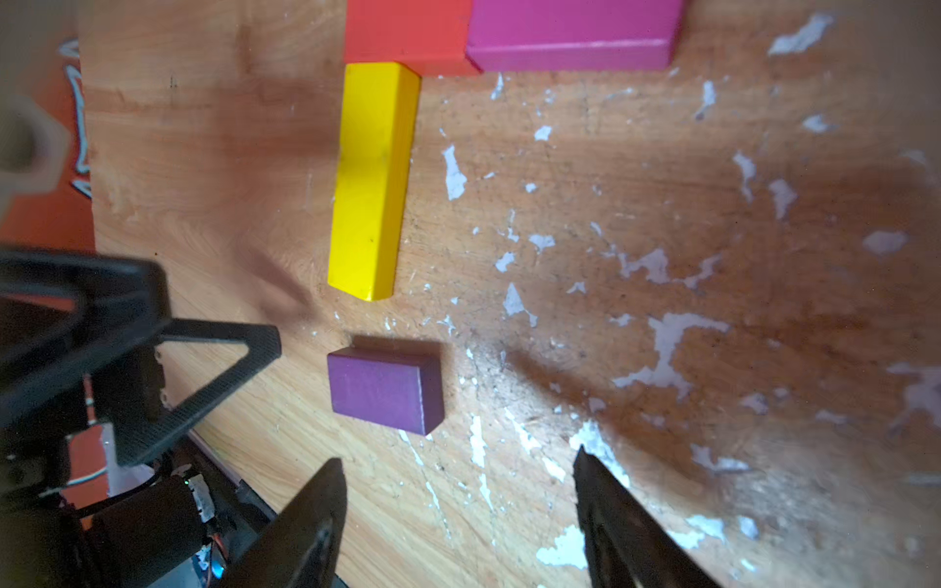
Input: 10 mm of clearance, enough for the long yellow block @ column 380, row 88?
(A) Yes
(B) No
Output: B
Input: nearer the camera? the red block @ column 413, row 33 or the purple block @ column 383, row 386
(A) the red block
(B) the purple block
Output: A
